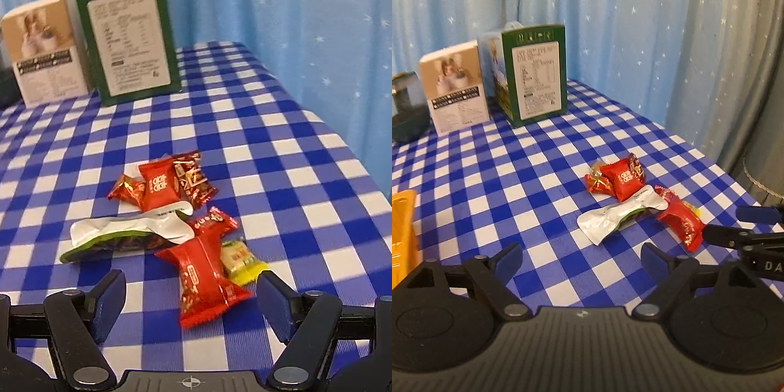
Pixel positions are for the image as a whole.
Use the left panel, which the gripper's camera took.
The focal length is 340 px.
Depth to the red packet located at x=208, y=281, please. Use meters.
0.22 m.
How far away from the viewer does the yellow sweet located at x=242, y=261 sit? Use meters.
0.25 m.
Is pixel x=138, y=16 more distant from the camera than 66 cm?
Nope.
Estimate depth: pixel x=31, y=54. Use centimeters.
52 cm.
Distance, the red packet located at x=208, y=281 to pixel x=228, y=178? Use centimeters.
14 cm.
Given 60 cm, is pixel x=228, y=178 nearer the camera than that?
Yep.
